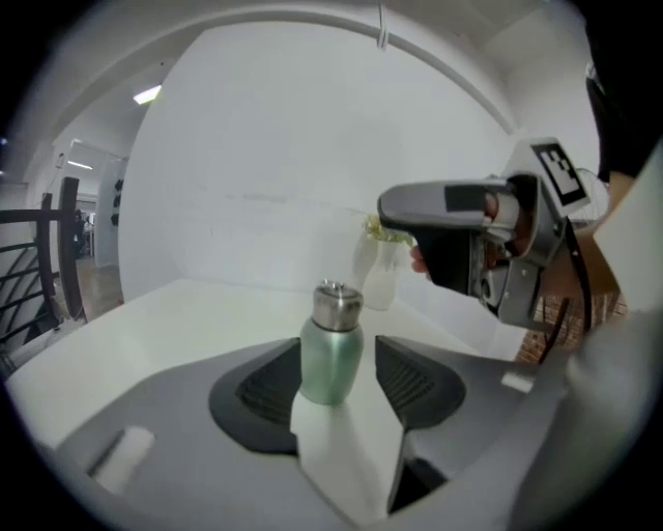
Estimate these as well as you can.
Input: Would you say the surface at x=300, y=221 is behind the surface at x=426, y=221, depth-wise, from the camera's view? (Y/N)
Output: Y
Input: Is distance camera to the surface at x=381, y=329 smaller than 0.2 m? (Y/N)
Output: N
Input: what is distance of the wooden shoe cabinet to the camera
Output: I don't see any wooden shoe cabinet in this image.
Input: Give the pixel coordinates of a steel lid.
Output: x=337, y=304
